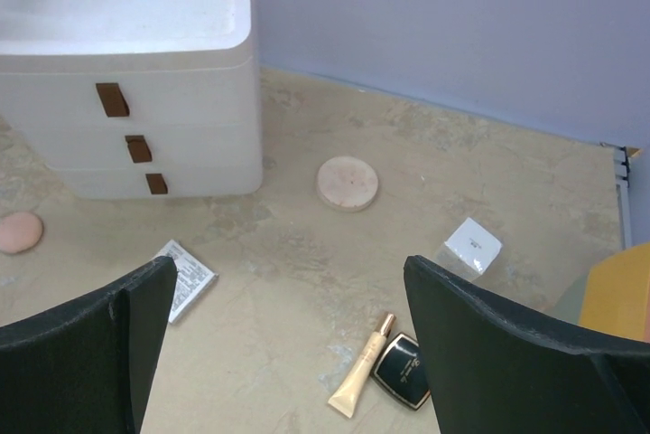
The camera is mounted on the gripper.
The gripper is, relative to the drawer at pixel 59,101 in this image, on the right.
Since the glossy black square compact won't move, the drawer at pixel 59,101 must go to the right in the image to meet it.
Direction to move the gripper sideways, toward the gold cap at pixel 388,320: right.
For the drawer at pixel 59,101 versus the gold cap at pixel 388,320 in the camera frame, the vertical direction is up.
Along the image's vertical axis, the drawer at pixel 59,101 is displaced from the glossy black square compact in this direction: up.
